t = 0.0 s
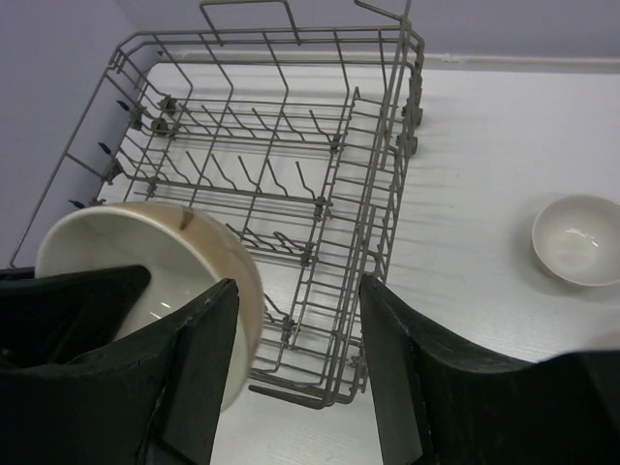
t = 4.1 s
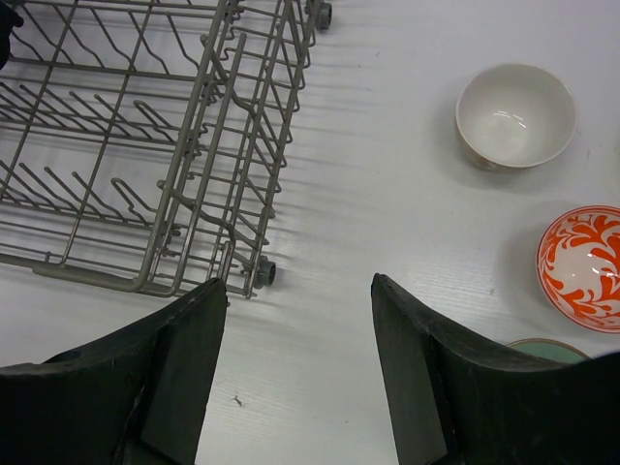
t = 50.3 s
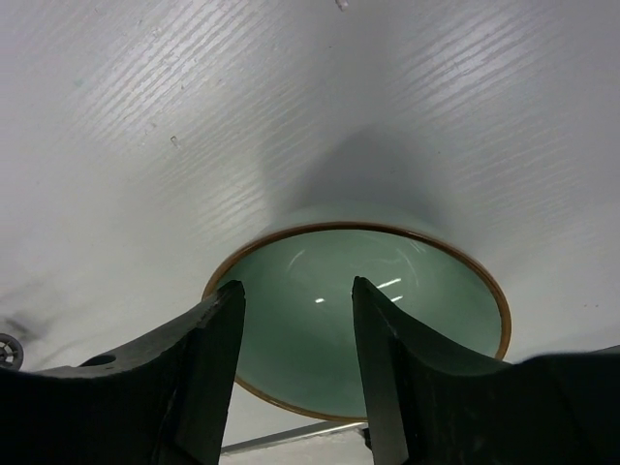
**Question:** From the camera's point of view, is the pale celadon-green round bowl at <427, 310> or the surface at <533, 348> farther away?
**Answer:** The surface at <533, 348>.

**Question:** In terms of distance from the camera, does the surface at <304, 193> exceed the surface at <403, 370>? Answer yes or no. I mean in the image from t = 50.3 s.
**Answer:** Yes.

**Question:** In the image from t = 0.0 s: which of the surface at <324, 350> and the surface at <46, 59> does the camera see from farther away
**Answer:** The surface at <46, 59>.

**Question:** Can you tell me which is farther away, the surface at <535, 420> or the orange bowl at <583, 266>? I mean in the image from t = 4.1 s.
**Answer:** The orange bowl at <583, 266>.

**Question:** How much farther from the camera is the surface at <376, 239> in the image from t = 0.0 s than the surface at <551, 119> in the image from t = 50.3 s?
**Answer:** 40cm.

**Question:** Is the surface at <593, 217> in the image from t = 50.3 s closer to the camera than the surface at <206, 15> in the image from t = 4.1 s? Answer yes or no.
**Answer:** Yes.

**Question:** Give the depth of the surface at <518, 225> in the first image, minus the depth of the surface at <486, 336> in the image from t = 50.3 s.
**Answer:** 35cm.

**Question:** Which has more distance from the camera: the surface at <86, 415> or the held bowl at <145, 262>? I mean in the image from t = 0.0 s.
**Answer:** The held bowl at <145, 262>.

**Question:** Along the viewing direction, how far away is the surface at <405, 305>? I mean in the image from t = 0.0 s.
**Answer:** 11cm.

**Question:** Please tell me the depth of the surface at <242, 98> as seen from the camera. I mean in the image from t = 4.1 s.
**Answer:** 45cm.

